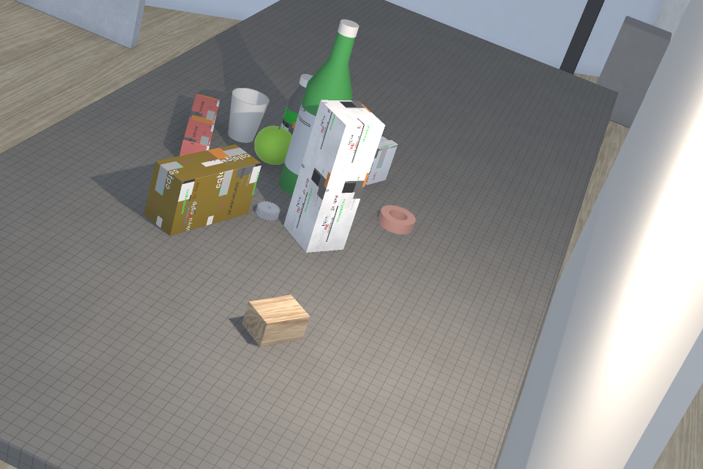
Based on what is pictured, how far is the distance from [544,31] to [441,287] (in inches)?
125.93

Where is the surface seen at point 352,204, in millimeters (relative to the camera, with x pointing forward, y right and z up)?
(1571, 2, 45)

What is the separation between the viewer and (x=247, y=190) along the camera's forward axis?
159.4 centimetres

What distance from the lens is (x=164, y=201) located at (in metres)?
1.502

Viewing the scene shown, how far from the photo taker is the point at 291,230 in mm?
1611

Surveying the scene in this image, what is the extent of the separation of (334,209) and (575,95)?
1.213 m

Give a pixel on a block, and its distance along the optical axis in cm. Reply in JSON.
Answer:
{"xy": [275, 320], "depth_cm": 134.2}

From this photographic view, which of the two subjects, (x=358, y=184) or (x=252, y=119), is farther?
(x=252, y=119)

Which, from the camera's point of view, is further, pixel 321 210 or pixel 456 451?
pixel 321 210

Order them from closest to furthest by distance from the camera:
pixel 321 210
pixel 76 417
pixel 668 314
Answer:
1. pixel 668 314
2. pixel 76 417
3. pixel 321 210

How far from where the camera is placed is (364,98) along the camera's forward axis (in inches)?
85.31

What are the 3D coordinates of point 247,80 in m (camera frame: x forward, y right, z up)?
(2.074, -0.208, 0.310)

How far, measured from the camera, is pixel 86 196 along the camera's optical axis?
1537 millimetres

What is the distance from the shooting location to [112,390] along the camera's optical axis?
1.200 m

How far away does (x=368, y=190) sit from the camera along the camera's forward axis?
71.55 inches

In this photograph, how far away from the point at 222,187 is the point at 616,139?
9.595 feet

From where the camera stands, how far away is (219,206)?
1.562m

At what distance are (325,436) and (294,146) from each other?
59.7 centimetres
